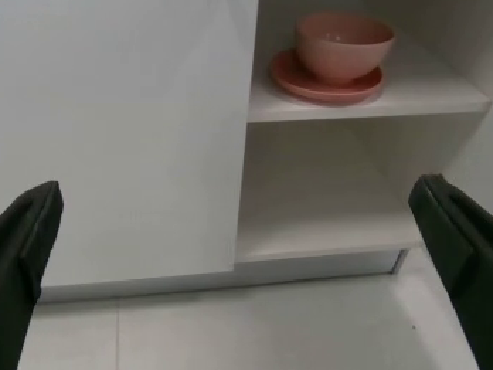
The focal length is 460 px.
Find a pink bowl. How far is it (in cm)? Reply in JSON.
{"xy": [329, 47], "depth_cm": 64.7}
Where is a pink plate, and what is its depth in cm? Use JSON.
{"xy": [291, 75], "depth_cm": 69.6}
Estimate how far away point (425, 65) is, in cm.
76.3
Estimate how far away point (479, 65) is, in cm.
70.2
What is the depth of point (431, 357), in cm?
82.3
